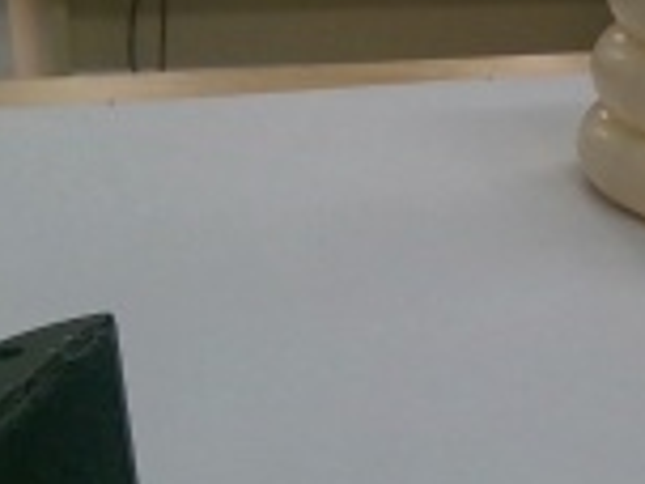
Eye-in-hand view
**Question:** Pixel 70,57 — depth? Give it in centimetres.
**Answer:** about 161 centimetres

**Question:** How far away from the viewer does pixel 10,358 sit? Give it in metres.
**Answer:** about 0.08 metres

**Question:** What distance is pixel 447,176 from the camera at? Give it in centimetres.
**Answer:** about 39 centimetres

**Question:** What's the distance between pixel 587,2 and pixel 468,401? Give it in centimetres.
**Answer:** about 176 centimetres

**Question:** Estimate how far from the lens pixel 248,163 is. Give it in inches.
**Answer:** about 15 inches

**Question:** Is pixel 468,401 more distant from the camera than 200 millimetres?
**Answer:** yes

